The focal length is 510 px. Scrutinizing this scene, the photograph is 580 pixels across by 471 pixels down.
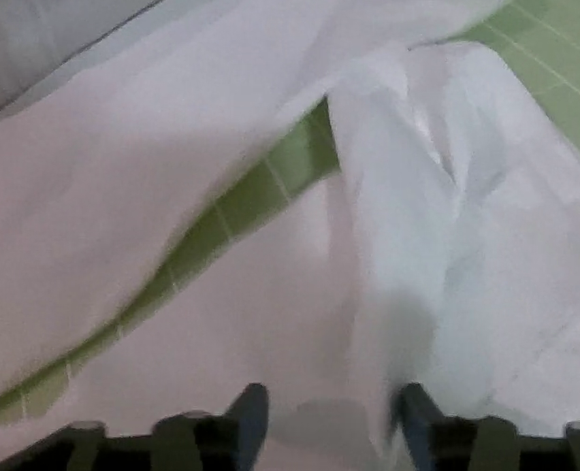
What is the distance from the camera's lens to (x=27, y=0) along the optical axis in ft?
1.107

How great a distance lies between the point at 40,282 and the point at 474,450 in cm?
23.2

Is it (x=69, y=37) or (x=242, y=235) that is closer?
(x=242, y=235)

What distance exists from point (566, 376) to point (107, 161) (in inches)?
10.73

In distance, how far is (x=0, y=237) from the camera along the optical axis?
29.4cm

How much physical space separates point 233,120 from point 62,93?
0.647 ft

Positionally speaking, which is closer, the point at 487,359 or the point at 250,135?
the point at 487,359

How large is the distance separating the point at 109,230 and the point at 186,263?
53 mm

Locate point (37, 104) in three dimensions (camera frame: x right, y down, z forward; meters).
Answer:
(-0.220, -0.115, 0.393)

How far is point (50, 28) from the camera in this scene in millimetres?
368

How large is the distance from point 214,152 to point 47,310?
119 millimetres

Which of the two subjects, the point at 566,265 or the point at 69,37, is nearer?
the point at 566,265

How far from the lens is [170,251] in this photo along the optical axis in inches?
9.35

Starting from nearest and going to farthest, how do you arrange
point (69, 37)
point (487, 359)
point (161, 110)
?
point (487, 359) → point (161, 110) → point (69, 37)

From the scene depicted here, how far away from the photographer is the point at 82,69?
401 millimetres

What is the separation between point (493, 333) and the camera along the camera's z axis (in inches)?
6.84

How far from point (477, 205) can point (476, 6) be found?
0.535 ft

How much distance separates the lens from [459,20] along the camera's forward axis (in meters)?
0.284

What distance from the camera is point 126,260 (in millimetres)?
234

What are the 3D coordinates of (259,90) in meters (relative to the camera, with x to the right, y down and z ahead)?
(-0.019, -0.086, 0.296)

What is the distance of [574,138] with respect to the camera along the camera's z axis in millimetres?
223

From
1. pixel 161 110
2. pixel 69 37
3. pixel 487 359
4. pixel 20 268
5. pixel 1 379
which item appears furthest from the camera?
pixel 69 37

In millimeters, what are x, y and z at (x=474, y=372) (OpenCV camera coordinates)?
(65, 48, 166)
